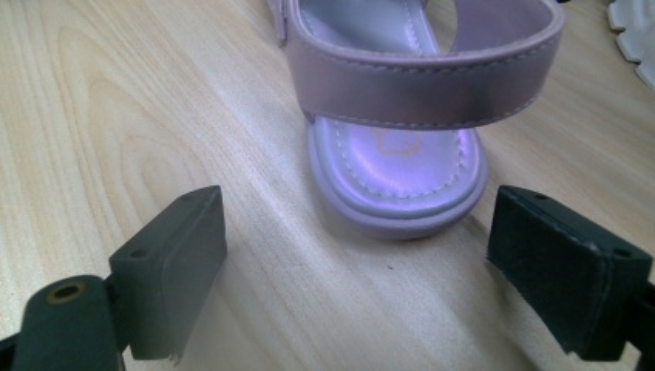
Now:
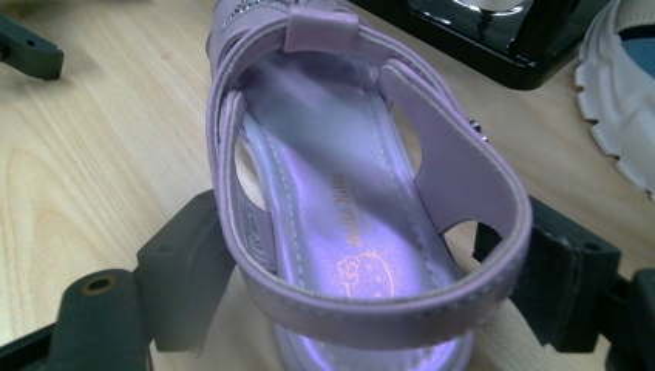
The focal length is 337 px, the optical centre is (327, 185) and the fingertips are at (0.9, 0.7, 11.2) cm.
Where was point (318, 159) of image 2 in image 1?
[355, 38]
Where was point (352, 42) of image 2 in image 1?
out of view
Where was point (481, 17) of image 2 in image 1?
out of view
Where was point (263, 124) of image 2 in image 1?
[304, 7]
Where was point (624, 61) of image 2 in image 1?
out of view
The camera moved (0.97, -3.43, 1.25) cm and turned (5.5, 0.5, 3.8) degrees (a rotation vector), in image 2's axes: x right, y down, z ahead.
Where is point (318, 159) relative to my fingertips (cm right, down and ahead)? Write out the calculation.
Same point in image 1: (355, 38)
Lens distortion: small
Without the rotation = (355, 38) rotated by (-5.5, -0.5, -3.8) degrees = (343, 74)
Shift in y = 74 - 159 = -85 px
Pixels from centre = 74 - 185 = -111 px
Depth = (focal length * move down - pixels from centre * move ahead) / shift = (337 * (-3.43) - (-111) * 1.25) / (-85) = (-1155.91 - (-138.75)) / (-85) = -1017.16 / (-85) = 12.0 cm
Right of the camera = (x - centre x) * depth / focal length = (318 - 327) * 12.0 / 337 = -0.3 cm
Down from the camera = (y - centre y) * depth / focal length = (159 - 185) * 12.0 / 337 = -0.9 cm
From the fingertips = (right, down, depth) - fingertips = (-0.3, -0.9, 12.0) - (0.9, 0.7, 11.2) = (-1.2, -1.6, 0.8) cm
Would the fingertips close on that exact spot? maybe
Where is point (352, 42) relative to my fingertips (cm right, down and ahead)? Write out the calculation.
Same point in image 1: out of view, so can't triangulate
Estimated depth ≈ 8.8 cm
Right of the camera = (x - centre x) * depth / focal length = (352 - 327) * 8.8 / 337 = 0.7 cm
Down from the camera = (y - centre y) * depth / focal length = (42 - 185) * 8.8 / 337 = -3.7 cm
From the fingertips = (right, down, depth) - fingertips = (0.7, -3.7, 8.8) - (0.9, 0.7, 11.2) = (-0.2, -4.4, -2.4) cm
Would the fingertips close on that exact spot? no
